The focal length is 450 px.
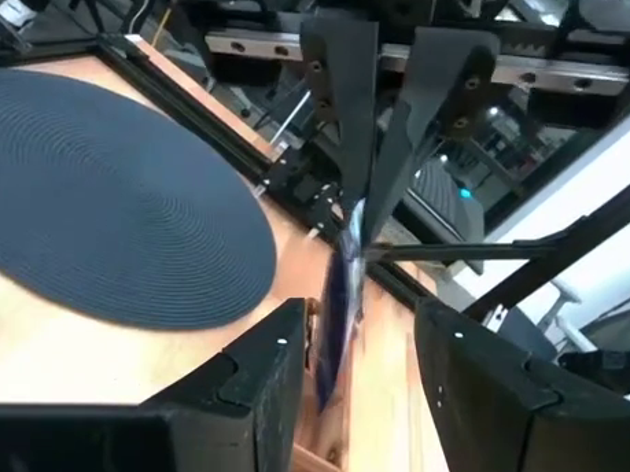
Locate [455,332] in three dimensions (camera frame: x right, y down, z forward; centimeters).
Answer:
(2.7, 1.9, 8.5)

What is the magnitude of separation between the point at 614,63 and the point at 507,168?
3.536 meters

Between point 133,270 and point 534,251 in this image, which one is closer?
point 133,270

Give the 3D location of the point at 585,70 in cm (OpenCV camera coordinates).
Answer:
(10.1, -6.2, 16.4)

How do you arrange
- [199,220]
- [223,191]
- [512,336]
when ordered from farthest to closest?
1. [512,336]
2. [223,191]
3. [199,220]

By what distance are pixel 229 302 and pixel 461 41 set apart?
1.228ft

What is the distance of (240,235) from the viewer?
1.868 ft

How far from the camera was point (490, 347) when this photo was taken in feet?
0.251

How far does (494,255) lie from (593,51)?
0.566 m

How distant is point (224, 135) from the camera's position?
28.44 inches

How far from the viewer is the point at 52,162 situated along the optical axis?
44.0 centimetres

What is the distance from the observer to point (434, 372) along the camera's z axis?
0.095 metres

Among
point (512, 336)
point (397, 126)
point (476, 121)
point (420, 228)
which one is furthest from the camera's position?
point (512, 336)

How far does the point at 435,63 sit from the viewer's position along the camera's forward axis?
157mm

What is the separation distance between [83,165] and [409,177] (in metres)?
0.415

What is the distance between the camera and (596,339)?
2.044m

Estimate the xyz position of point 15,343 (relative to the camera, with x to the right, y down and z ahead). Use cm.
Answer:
(-20.7, 7.4, 30.5)

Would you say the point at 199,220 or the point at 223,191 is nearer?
the point at 199,220

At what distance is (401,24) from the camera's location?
6.78 inches

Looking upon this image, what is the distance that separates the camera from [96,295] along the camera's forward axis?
37.1cm

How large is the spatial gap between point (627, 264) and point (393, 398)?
10.696 feet

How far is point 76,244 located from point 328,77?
12.31 inches

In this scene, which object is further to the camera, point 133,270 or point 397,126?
point 133,270
